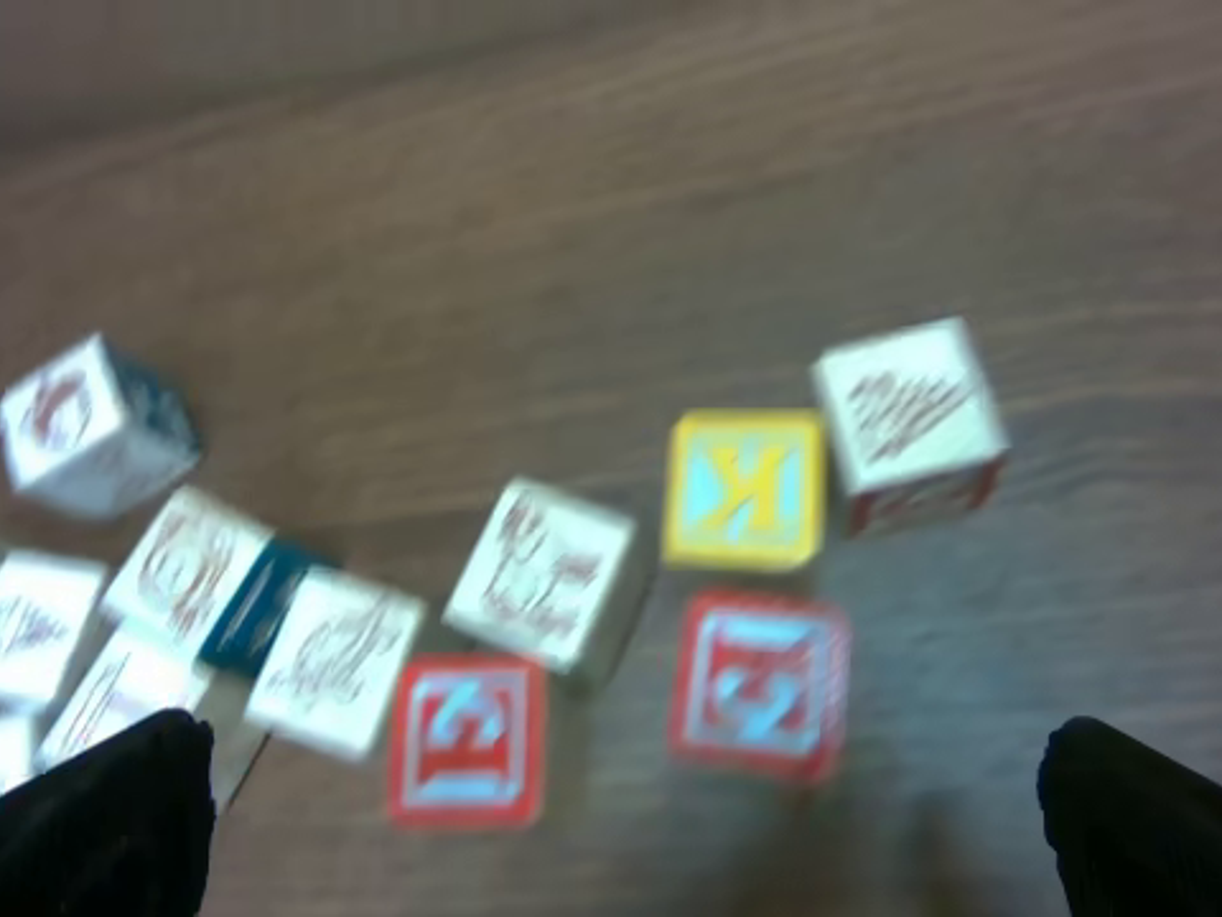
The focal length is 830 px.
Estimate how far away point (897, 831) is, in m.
0.160
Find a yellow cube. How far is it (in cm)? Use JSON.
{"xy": [744, 490], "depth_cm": 16.2}
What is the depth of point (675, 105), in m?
0.245
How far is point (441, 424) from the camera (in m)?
0.218
